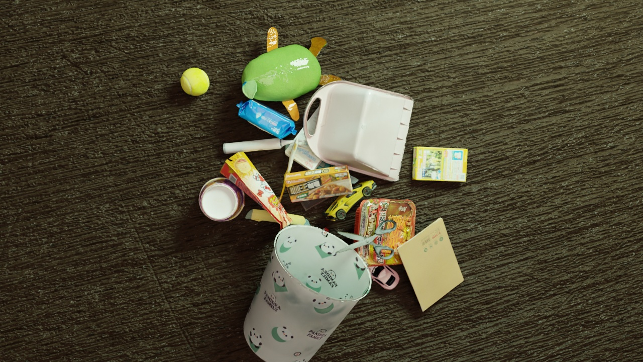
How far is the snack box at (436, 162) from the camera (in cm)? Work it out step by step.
Opposite edges: (412, 163), (467, 165)
Real size across the line of sight ≈ 14.3 cm
Size in the image = √((467 - 412)² + (165 - 163)²) = 55 px
Focal length ≈ 460 px
Depth = focal length × real size / size in the image = 460 × 14.3 / 55 = 119.6 cm
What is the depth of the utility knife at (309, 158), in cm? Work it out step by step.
Opposite edges: (297, 142), (357, 182)
Real size across the line of sight ≈ 17.8 cm
Size in the image = √((357 - 297)² + (182 - 142)²) = 72 px
Depth = focal length × real size / size in the image = 460 × 17.8 / 72 = 113.7 cm
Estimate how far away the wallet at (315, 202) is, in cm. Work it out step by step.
Opposite edges: (327, 164), (305, 210)
Real size across the line of sight ≈ 13.1 cm
Size in the image = √((327 - 305)² + (210 - 164)²) = 51 px
Depth = focal length × real size / size in the image = 460 × 13.1 / 51 = 118.2 cm
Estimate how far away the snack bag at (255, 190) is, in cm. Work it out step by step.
Opposite edges: (229, 157), (283, 228)
Real size across the line of sight ≈ 20.9 cm
Size in the image = √((283 - 229)² + (228 - 157)²) = 89 px
Depth = focal length × real size / size in the image = 460 × 20.9 / 89 = 108.0 cm
